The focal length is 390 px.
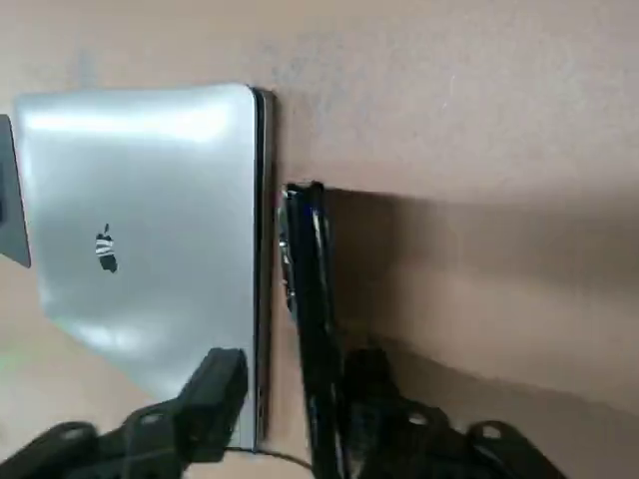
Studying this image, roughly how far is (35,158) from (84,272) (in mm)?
112

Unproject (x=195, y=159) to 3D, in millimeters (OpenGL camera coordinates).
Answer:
(-68, 45, -205)

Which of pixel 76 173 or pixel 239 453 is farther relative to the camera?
pixel 76 173

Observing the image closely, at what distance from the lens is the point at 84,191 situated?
0.285 m

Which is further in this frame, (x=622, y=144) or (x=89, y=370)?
(x=89, y=370)

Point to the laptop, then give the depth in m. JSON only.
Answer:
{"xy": [140, 229], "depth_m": 0.248}

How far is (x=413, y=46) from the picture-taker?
13.8 cm

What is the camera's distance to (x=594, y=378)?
123 mm

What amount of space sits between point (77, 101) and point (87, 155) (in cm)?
3.8

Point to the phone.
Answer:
(307, 290)

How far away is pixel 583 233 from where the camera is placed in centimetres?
11.8

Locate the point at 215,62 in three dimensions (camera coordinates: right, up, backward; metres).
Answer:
(-0.055, 0.094, -0.198)

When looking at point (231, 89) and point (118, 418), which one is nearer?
point (231, 89)

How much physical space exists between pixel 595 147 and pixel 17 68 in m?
0.439

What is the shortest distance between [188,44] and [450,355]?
20.3 centimetres

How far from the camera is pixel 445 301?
148 mm

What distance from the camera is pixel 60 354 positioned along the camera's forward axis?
0.405m

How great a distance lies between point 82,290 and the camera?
32.0 cm

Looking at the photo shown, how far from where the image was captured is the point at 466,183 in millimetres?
136
